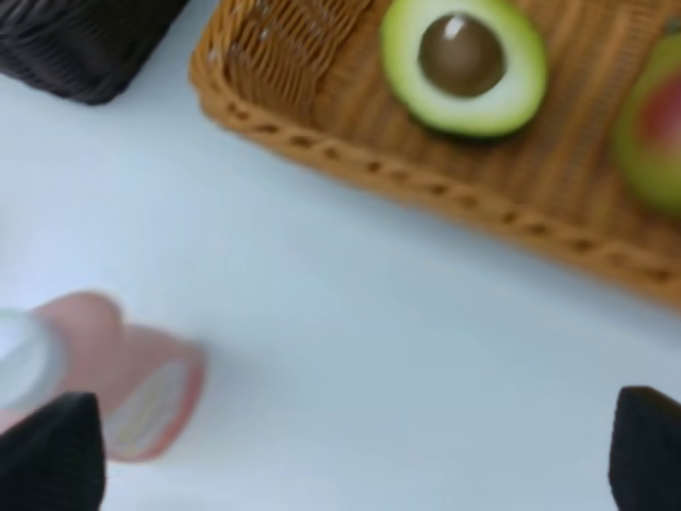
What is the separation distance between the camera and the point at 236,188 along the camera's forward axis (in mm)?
313

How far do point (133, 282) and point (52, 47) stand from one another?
0.108 metres

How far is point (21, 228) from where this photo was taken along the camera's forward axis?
318mm

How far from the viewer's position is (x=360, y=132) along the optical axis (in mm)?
299

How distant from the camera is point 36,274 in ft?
1.011

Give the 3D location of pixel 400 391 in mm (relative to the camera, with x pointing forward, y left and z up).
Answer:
(270, -25, -55)

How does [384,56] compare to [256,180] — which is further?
[256,180]

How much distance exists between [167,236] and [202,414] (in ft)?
0.285

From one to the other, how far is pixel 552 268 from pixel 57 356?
0.201 metres

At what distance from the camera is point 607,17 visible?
0.311 metres

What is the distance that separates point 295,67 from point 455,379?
0.156 meters

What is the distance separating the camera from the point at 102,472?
4.68 inches

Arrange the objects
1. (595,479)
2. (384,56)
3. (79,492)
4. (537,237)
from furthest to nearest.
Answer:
(384,56)
(595,479)
(537,237)
(79,492)

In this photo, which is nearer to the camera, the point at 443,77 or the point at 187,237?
the point at 443,77

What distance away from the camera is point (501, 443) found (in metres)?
0.258

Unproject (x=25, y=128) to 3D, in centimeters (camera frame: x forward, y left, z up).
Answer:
(33.9, 16.5, 6.9)

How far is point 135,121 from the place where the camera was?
0.333 meters

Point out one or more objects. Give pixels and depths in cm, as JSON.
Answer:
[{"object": "green-red pear", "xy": [651, 128], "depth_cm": 23.7}]
